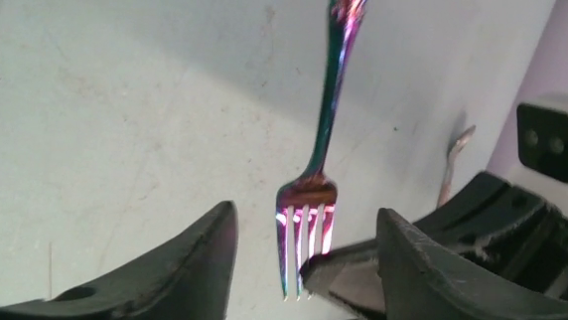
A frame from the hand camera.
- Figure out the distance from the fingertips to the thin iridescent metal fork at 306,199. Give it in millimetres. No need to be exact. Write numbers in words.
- Thirty-four millimetres
